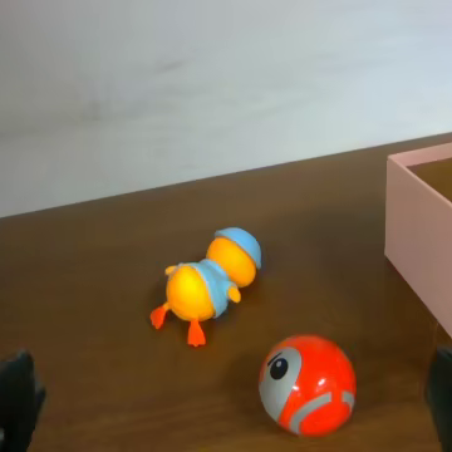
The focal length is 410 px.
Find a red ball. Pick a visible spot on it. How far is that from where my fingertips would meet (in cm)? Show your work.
Where the fingertips would meet: at (233, 371), depth ≈ 9.5 cm
Red ball: at (306, 382), depth ≈ 22.5 cm
Forward = object depth - fingertip depth = 22.5 - 9.5 = 13.0 cm
Right of the fingertips ≈ 3.9 cm
Down from the fingertips ≈ 5.2 cm
Distance = √(forward² + right² + down²) = √(13.0² + 3.9² + 5.2²) = 14.5 cm
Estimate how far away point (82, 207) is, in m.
0.617
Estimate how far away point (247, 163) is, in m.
0.626
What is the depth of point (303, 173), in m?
0.585
